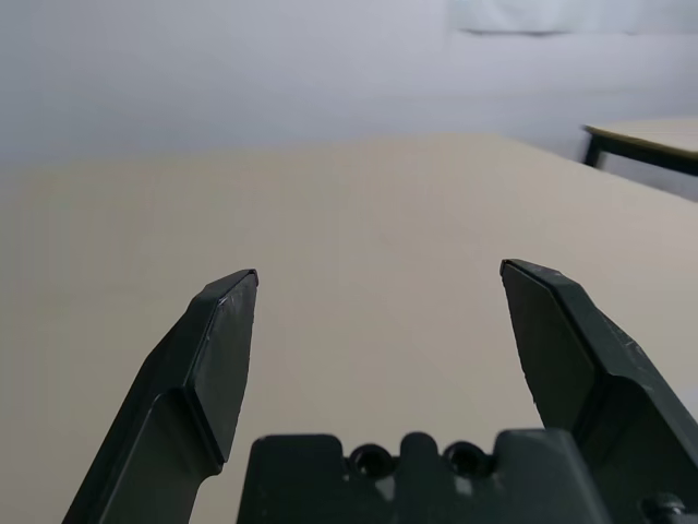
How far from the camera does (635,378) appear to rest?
3.04 inches

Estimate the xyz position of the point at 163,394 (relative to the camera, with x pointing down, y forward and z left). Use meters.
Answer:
(0.024, 0.079, 0.034)

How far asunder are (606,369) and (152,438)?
83 mm

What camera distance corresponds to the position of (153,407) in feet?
0.251

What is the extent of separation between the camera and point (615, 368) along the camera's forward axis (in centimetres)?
8.0

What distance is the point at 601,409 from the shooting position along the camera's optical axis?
3.26 inches

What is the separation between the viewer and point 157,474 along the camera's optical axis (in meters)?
0.076

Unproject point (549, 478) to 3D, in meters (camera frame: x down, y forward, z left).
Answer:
(0.029, 0.058, -0.027)

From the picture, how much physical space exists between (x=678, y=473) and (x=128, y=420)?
0.294ft

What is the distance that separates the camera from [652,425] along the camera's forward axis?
7.2cm

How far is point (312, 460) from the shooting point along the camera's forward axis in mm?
64

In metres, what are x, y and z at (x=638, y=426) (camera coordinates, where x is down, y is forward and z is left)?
(0.028, 0.075, -0.051)

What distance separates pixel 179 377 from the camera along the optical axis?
0.081 m

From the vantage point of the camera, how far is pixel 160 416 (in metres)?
0.079
